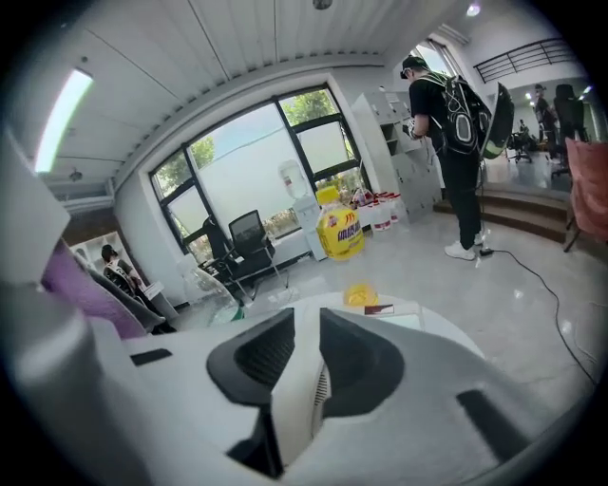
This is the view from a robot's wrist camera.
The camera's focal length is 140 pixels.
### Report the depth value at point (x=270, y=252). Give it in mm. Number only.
1696

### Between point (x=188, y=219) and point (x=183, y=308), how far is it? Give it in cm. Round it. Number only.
179

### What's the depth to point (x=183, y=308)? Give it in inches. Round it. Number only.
86

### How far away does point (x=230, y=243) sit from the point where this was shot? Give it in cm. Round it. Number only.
231

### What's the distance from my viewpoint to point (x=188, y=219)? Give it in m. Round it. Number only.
2.17

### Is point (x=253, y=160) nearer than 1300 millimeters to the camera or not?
no

